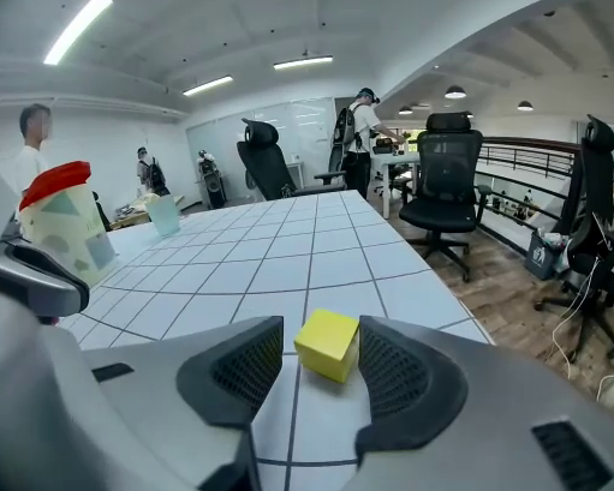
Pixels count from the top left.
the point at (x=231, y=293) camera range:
0.19 m
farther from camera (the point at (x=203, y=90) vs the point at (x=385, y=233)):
the point at (x=203, y=90)
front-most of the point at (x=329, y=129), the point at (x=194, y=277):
the point at (x=194, y=277)
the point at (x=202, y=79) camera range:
3.35 m
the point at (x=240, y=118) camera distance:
4.08 m
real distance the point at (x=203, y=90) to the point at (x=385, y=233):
6.22 m
